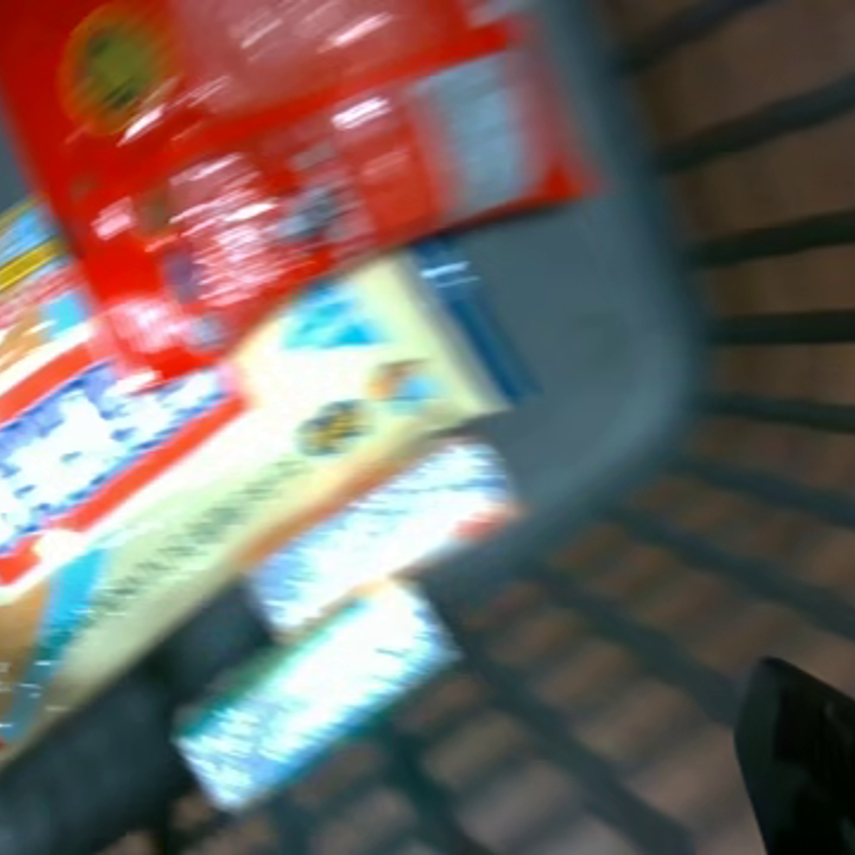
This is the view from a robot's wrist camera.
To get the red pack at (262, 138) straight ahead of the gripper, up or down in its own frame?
For pointing at the red pack at (262, 138), the required vertical shift in the tool frame is up.
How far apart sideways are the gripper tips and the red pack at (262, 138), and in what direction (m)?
0.024 m to the left to line up with the red pack at (262, 138).
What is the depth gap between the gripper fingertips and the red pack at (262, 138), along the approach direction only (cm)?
About 14.7 cm, forward only.
